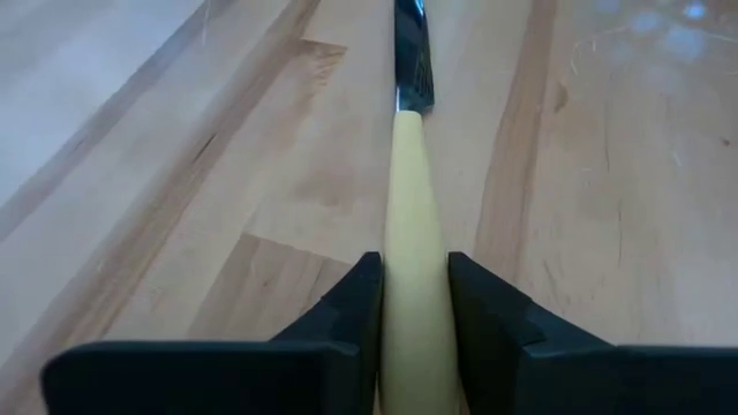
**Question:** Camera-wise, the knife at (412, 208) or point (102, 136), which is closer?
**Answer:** the knife at (412, 208)

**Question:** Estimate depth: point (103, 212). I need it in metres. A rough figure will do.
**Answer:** 0.12 metres

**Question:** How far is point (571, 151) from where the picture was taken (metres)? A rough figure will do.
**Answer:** 0.13 metres

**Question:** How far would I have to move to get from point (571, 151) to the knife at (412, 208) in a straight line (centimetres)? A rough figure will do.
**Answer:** 6 centimetres

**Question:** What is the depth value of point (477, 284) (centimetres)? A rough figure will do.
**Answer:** 8 centimetres

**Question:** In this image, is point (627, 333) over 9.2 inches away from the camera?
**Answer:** no

